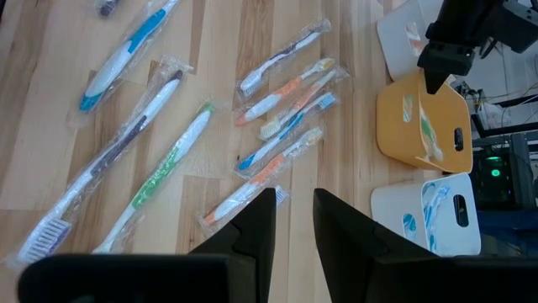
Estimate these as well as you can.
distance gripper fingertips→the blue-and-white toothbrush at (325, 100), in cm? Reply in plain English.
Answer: Distance from the claw tips to the blue-and-white toothbrush at (325, 100) is estimated at 28.1 cm.
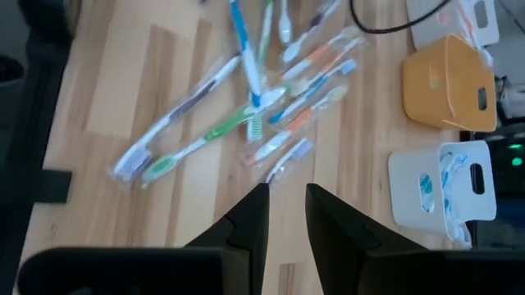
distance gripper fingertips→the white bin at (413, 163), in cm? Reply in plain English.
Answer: Distance from the claw tips to the white bin at (413, 163) is estimated at 36.5 cm.
